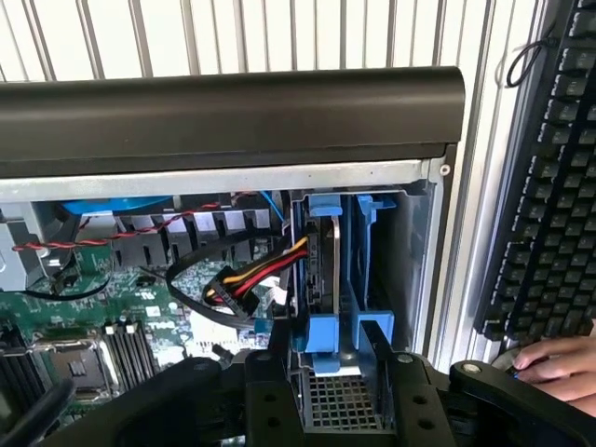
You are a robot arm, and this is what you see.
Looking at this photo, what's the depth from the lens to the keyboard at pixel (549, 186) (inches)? ~12.5 inches
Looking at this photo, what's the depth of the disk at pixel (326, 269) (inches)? ~8.2 inches
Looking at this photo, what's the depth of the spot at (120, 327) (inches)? ~14.2 inches
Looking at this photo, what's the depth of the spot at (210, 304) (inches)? ~7.2 inches
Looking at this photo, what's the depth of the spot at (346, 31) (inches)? ~11.7 inches
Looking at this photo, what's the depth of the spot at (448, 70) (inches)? ~6.2 inches
